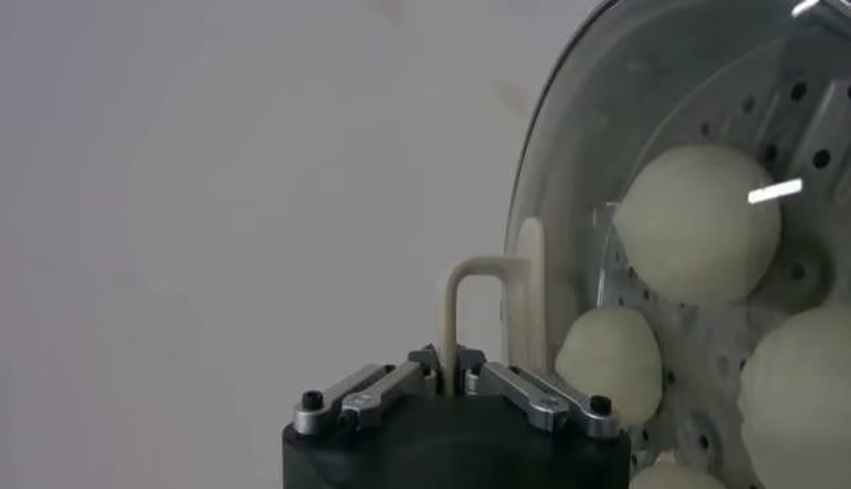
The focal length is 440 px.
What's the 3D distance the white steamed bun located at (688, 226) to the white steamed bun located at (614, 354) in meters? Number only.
0.09
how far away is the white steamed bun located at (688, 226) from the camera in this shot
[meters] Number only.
0.19
